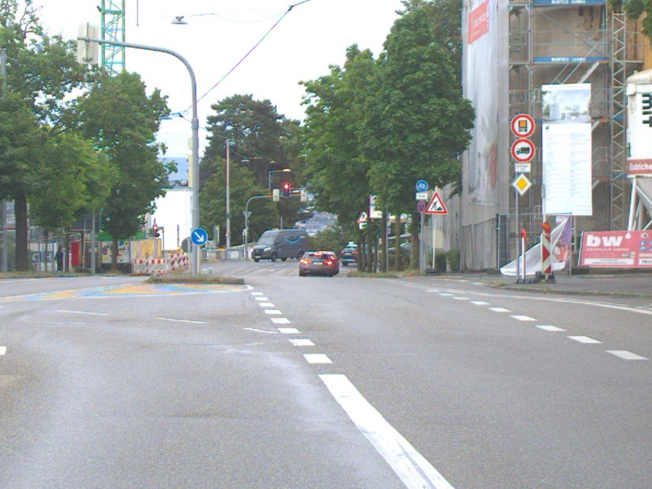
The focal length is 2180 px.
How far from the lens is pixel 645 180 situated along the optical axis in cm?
7677

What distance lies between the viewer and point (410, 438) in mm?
14822

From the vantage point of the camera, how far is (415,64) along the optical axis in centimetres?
7654

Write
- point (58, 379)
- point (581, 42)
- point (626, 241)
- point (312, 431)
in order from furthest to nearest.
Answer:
1. point (581, 42)
2. point (626, 241)
3. point (58, 379)
4. point (312, 431)

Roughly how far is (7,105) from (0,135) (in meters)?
1.08

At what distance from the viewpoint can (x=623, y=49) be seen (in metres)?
76.6

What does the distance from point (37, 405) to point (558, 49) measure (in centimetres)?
6253

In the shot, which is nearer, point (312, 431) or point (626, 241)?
point (312, 431)

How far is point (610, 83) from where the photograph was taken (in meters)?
71.8

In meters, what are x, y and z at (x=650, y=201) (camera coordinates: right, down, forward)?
(11.32, -1.51, 76.76)

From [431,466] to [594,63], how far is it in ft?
213

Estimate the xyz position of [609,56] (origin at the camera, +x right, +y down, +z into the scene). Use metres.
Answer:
(9.77, -6.44, 75.67)

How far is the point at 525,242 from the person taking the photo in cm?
7589

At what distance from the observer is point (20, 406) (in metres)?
17.0

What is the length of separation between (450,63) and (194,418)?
2379 inches

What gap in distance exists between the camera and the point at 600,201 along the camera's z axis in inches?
2843

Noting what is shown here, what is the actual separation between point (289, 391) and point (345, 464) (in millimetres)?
5533

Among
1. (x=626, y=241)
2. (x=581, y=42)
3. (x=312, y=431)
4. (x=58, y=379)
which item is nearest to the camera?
(x=312, y=431)

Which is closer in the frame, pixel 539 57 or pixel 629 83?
pixel 629 83

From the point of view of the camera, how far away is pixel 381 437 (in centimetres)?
1496

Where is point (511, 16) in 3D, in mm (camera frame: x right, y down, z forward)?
(6688, -8197, 79024)

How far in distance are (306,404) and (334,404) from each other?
0.25 m
